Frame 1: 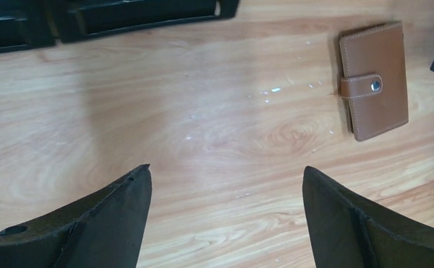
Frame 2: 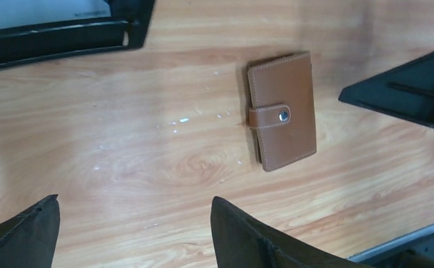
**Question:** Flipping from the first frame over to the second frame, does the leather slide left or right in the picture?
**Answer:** Left.

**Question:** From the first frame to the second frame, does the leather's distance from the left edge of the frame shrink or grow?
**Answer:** Shrink.

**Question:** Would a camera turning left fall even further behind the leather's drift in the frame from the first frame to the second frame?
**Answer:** No.

